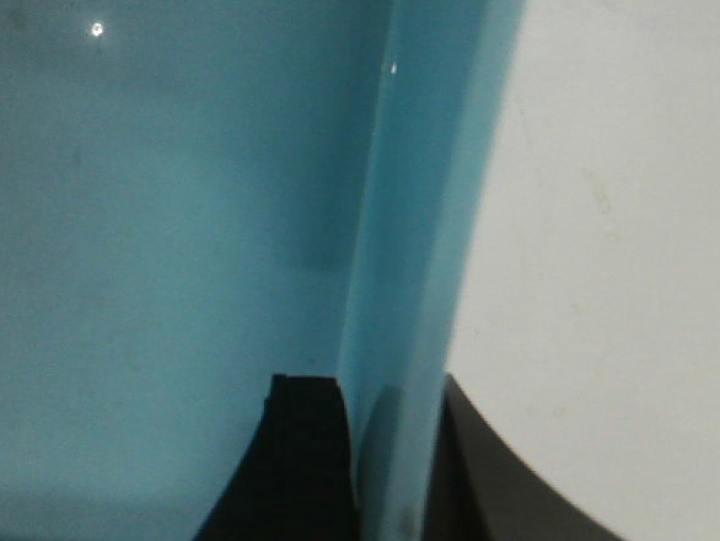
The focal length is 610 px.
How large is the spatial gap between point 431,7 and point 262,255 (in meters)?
0.079

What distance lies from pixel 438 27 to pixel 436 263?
66mm

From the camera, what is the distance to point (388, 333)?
0.147 meters

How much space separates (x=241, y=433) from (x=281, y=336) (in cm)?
3.2

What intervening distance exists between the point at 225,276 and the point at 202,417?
43mm

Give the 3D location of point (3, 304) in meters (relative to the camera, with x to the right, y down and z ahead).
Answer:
(-0.094, 0.009, 0.164)

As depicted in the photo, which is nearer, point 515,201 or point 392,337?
point 392,337

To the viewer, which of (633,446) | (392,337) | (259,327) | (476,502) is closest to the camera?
(476,502)

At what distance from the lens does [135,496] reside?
7.25 inches

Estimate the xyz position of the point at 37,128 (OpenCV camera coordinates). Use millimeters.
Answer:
(-82, -36, 156)

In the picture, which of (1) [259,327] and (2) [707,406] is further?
(2) [707,406]

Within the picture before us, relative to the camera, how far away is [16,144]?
0.156 meters

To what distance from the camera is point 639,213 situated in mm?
188

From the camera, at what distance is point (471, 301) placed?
0.618 feet

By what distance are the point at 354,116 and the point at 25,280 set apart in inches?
3.85

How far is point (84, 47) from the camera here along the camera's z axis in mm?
151

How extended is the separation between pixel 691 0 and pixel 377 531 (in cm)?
17.3

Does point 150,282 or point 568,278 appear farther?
point 568,278

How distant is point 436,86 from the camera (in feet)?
0.461

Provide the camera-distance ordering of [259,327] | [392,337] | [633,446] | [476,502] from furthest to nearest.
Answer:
[633,446], [259,327], [392,337], [476,502]

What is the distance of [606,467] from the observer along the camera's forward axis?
205mm

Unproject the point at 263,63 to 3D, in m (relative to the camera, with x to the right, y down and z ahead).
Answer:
(-0.025, -0.054, 0.159)

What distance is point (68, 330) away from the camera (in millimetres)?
168
